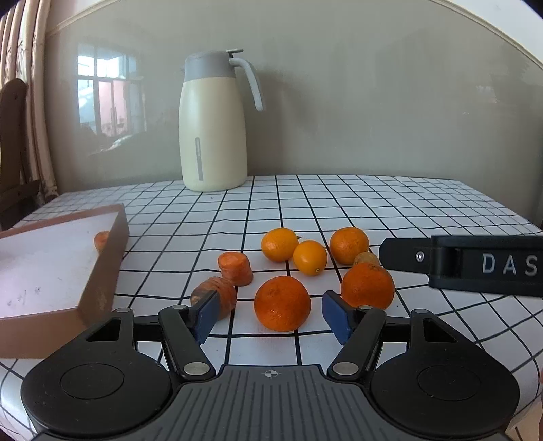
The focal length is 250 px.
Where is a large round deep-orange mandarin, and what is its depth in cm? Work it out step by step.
Location: (282, 303)
Opposite edges: (253, 304), (311, 304)
Apparent size = 311 - 253 = 58 px
Actual size ~ 3.9 cm
Distance from the camera = focal length * actual size / apparent size = 250 * 3.9 / 58 = 16.8 cm
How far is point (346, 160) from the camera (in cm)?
57.0
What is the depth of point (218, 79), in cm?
37.9
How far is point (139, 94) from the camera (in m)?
0.487
